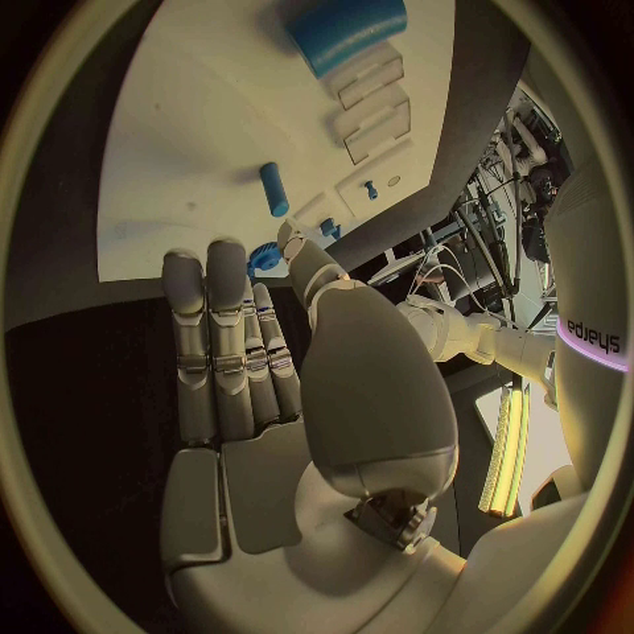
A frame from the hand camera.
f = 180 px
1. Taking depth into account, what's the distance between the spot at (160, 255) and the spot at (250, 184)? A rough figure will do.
My estimate is 13cm.
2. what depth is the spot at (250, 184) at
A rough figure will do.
The spot at (250, 184) sits about 15cm away.
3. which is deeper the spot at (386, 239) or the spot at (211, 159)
The spot at (386, 239) is further.
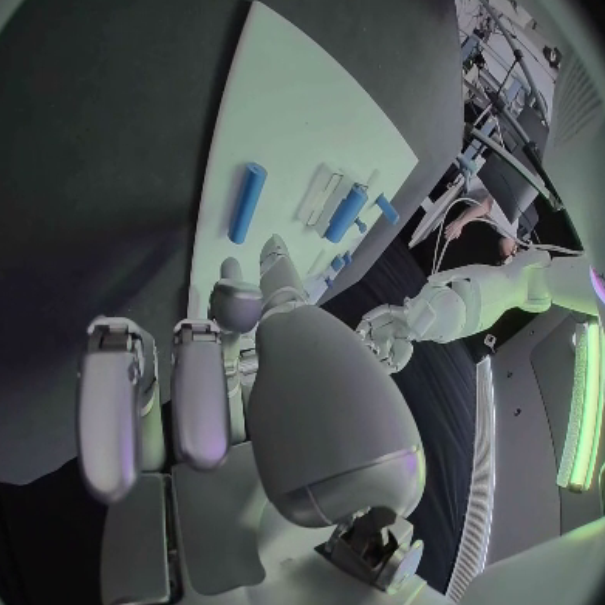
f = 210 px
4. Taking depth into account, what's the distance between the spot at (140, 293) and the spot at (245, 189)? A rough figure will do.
My estimate is 10cm.
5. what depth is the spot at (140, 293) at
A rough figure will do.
The spot at (140, 293) sits about 13cm away.
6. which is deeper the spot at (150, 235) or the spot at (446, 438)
The spot at (446, 438) is further.
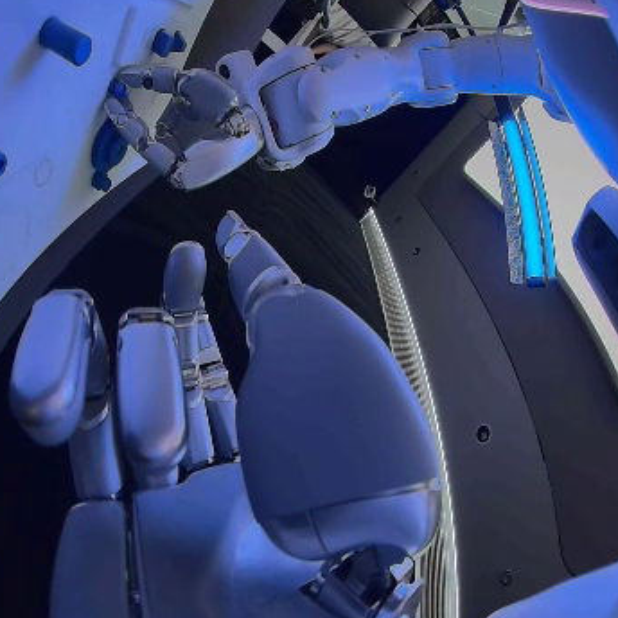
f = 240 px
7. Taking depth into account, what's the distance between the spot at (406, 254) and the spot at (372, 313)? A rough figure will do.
My estimate is 73cm.
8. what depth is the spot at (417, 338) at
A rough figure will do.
The spot at (417, 338) sits about 197cm away.
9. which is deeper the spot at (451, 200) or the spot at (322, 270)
The spot at (451, 200) is further.
